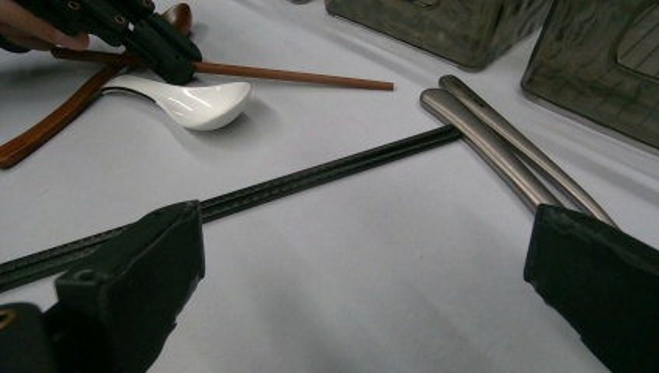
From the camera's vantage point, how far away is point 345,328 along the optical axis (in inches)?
4.90

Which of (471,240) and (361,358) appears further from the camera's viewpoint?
(471,240)

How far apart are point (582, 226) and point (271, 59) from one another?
228mm

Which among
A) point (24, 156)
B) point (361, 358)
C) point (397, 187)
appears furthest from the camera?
point (24, 156)

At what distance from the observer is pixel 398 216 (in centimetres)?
15.3

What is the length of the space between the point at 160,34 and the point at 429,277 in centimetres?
22.4

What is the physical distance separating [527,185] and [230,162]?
0.148 metres

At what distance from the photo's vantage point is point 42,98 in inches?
9.87

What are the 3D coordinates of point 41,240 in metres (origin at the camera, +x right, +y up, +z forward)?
(-0.143, -0.027, 0.166)

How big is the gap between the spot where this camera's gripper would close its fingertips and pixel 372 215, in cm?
4.4

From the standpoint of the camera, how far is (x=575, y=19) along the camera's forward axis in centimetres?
15.5

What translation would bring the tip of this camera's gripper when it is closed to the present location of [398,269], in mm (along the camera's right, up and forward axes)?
(19, -27, 24)

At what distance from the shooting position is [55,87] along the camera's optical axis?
26.0cm

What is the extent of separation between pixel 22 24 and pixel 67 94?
0.064m

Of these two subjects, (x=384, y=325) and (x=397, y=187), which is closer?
(x=384, y=325)

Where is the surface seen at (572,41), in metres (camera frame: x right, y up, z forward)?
(0.117, 0.070, 0.161)

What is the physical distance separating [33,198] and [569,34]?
0.955 feet

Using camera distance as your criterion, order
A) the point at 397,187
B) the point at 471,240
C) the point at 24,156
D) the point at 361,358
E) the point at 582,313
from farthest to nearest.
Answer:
1. the point at 24,156
2. the point at 397,187
3. the point at 471,240
4. the point at 361,358
5. the point at 582,313

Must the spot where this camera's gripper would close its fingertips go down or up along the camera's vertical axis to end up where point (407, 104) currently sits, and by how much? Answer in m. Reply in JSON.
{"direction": "up", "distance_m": 0.055}

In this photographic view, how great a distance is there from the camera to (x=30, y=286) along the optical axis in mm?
150

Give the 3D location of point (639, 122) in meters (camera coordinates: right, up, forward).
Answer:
(0.146, 0.030, 0.158)

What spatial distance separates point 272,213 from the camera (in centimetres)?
16.2

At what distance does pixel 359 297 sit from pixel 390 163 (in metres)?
0.072

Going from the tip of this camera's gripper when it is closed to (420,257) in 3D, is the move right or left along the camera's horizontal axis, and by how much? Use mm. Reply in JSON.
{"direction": "right", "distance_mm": 29}

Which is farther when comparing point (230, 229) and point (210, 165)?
point (210, 165)

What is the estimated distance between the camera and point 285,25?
28.2 centimetres

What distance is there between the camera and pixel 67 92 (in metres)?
0.253
